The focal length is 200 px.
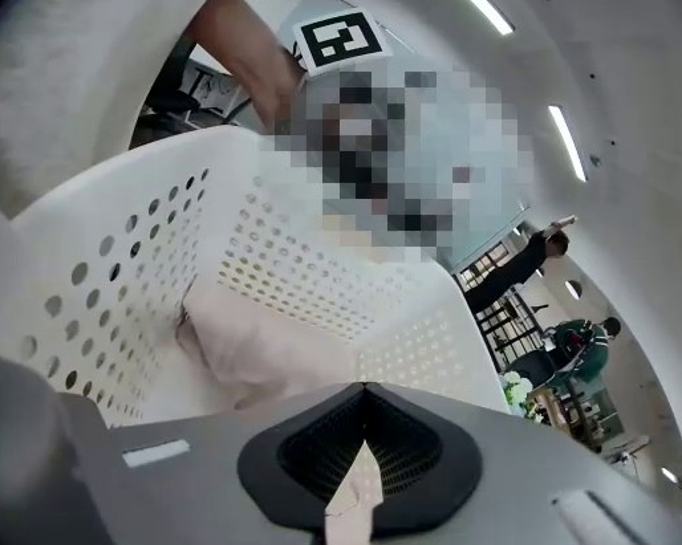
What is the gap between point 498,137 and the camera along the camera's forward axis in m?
2.223

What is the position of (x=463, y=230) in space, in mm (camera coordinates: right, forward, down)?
(2394, 3471, -861)

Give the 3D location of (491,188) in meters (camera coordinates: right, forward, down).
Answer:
(2.589, 2.798, -1.506)

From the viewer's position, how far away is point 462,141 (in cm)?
242.0

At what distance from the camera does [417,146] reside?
2.624 meters

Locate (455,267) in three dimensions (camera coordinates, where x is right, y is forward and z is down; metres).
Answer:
(2.565, 4.058, -0.133)

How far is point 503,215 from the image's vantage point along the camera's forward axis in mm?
3070

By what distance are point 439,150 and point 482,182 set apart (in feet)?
3.176

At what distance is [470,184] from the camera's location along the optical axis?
284.7 centimetres

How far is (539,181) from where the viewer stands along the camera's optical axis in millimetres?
2421

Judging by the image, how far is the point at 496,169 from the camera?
8.349 ft

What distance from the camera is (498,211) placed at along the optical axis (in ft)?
9.989

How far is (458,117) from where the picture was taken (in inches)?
86.97
